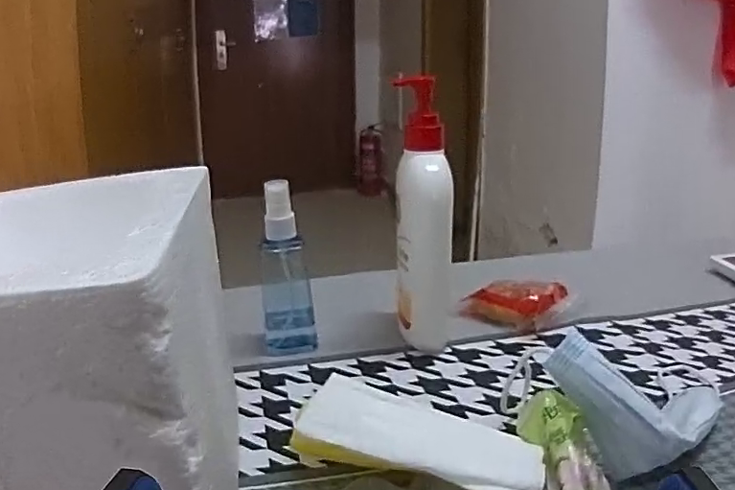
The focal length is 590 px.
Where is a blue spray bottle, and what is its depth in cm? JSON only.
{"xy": [285, 274], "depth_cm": 42.1}
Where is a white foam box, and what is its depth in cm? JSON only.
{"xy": [21, 380], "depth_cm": 16.3}
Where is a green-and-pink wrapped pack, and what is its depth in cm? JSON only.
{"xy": [567, 466], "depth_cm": 27.2}
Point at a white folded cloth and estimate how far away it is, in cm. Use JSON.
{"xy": [414, 442], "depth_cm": 26.6}
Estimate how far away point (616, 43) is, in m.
1.319
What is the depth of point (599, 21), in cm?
132.9
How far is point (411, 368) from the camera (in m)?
0.421
